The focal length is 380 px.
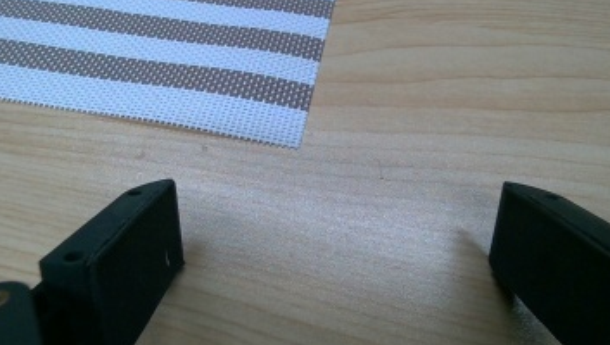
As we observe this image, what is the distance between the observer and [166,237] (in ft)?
0.261

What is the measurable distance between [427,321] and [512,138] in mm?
66

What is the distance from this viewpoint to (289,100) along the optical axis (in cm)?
12.6

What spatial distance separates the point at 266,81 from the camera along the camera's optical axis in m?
0.130

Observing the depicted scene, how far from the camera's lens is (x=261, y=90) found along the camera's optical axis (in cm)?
12.8

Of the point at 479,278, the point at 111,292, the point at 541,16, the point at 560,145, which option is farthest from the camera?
the point at 541,16

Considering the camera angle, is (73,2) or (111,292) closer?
(111,292)

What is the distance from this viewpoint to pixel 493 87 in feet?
0.427

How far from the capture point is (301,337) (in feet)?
0.300

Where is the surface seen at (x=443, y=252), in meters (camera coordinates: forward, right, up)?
(0.102, 0.038, -0.022)

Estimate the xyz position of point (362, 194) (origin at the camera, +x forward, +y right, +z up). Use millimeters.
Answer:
(110, 17, -6)

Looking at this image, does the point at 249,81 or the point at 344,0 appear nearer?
the point at 249,81

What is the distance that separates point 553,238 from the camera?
0.227ft

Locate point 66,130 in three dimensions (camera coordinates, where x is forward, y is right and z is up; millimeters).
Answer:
(120, -77, 14)

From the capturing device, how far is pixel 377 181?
112 millimetres

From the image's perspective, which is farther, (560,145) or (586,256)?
(560,145)

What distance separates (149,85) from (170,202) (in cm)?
6.5

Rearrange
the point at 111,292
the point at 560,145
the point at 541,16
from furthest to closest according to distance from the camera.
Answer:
the point at 541,16, the point at 560,145, the point at 111,292

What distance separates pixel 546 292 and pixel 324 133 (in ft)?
0.238

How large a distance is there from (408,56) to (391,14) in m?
0.022

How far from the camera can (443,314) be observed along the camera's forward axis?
0.094 m

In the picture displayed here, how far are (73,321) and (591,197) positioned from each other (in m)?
0.133

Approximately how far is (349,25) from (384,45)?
0.016m
